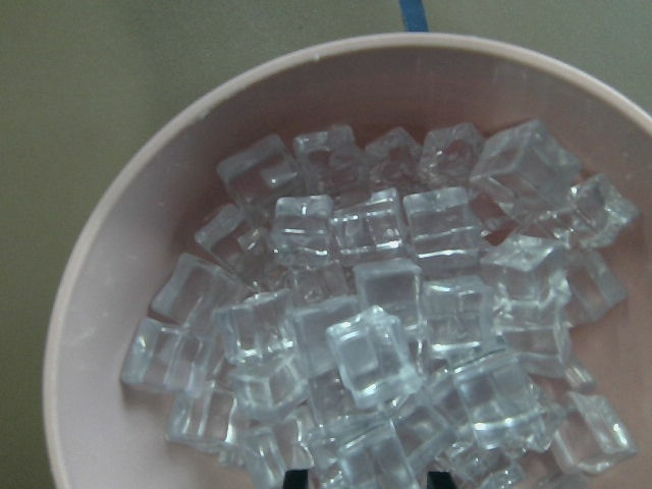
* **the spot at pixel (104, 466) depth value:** 145 millimeters
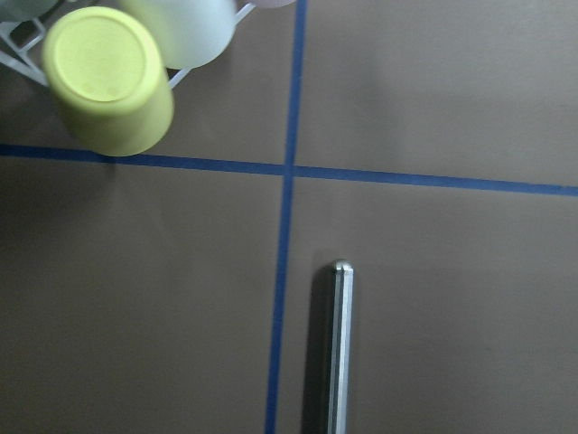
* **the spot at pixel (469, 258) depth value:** 403 millimeters
